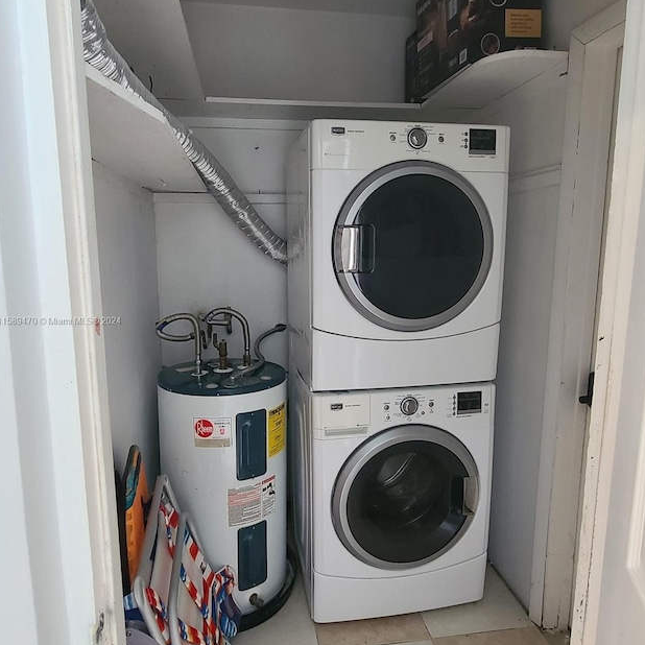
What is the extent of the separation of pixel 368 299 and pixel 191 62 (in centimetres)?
96

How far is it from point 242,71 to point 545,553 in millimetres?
2310

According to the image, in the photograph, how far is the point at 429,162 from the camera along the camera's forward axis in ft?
5.44

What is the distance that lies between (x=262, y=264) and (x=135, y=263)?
0.70 metres

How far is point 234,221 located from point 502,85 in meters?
1.17

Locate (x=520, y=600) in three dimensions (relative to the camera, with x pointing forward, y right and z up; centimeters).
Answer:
(201, 76, -108)

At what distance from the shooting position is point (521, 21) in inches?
68.9

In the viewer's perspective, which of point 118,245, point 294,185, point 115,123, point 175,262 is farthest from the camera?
point 175,262

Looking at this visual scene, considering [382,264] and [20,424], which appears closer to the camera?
[20,424]

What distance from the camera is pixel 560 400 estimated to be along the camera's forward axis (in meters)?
1.74

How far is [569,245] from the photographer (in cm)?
167

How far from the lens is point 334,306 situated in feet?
5.53

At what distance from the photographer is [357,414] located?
1753mm

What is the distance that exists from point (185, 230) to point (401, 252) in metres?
1.14

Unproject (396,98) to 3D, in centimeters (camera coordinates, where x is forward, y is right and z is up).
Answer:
(244, 35, 105)

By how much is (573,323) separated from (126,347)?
1.48 m

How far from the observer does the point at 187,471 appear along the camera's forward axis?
182 cm

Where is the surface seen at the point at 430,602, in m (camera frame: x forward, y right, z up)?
(1.93, 0.40, -1.04)

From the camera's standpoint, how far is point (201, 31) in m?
2.27

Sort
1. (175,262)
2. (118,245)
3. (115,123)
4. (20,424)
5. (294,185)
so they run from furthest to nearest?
(175,262) → (294,185) → (118,245) → (115,123) → (20,424)

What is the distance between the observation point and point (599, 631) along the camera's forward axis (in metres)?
0.75

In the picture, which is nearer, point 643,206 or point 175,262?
point 643,206

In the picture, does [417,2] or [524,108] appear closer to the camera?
[524,108]
